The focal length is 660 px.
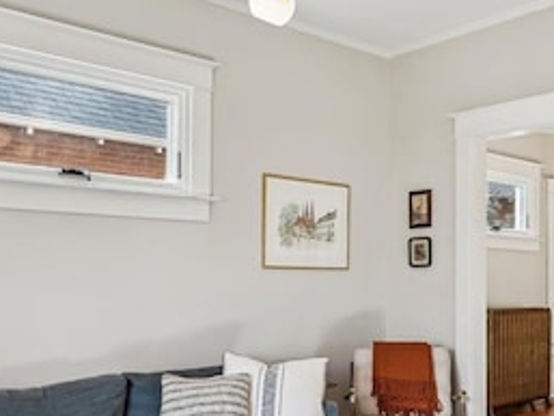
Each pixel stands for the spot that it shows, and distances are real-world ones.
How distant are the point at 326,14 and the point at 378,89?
82cm

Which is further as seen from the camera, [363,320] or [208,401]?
[363,320]

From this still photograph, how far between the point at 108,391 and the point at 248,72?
2.10 meters

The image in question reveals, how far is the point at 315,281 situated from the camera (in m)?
4.48

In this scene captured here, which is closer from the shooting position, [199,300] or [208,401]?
[208,401]

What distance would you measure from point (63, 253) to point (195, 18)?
1.59 meters

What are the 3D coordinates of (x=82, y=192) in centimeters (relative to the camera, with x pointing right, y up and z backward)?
(-98, 6, -366)

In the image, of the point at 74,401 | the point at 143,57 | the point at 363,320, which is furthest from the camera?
the point at 363,320

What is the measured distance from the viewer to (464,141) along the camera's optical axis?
4324 millimetres

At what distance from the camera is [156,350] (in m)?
3.80

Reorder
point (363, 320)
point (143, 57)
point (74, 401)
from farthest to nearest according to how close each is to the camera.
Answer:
point (363, 320)
point (143, 57)
point (74, 401)

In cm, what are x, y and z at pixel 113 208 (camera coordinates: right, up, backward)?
(-85, -2, -374)

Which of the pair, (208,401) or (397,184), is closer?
(208,401)

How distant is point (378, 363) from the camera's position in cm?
413

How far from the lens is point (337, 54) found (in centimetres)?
474

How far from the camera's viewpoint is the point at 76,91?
3753 mm

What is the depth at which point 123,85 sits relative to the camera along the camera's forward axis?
3863 mm

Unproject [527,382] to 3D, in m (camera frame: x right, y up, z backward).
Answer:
(2.40, -1.67, -5.89)

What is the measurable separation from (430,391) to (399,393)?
19 cm

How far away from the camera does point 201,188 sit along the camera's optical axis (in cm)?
403

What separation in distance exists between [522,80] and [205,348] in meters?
2.55

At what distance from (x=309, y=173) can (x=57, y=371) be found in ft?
6.49

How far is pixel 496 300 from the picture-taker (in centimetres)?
625
